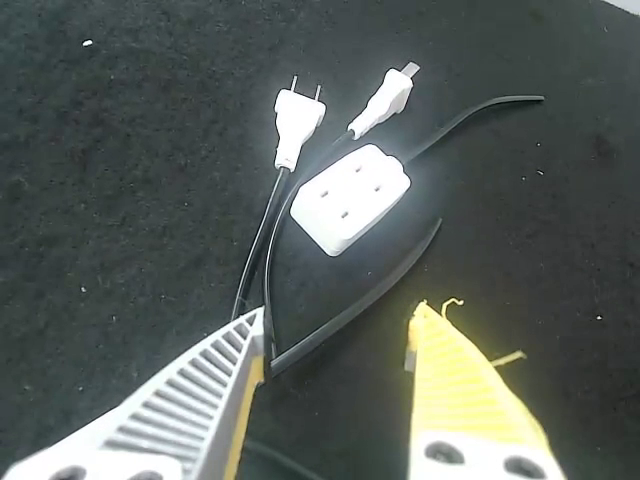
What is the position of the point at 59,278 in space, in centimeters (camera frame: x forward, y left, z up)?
(16.7, 9.1, -1.6)

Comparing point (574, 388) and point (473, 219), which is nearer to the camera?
point (574, 388)

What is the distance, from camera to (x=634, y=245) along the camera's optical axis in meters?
0.24

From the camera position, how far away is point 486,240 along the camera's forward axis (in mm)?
218

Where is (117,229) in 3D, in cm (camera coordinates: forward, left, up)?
(18.0, 7.5, 0.2)

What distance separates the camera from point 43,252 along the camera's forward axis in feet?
0.56

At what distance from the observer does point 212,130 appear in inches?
8.24

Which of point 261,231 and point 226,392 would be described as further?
point 261,231

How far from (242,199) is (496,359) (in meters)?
0.13

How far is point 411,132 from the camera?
23.7cm

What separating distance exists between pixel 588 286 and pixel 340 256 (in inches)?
4.90

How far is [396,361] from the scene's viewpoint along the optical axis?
182mm

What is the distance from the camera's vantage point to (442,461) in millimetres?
76

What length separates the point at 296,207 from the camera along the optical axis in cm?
18.7

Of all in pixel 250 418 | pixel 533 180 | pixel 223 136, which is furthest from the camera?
pixel 533 180

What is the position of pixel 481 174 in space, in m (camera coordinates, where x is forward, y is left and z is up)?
(0.235, -0.089, 0.032)

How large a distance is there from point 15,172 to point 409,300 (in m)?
0.17

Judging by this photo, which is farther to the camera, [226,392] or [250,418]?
[250,418]

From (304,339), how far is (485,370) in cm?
8.4

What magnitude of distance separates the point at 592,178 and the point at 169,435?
0.26 meters

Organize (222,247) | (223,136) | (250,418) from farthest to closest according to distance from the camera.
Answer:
1. (223,136)
2. (222,247)
3. (250,418)

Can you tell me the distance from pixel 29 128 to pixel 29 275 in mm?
66

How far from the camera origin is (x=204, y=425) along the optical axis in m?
0.08
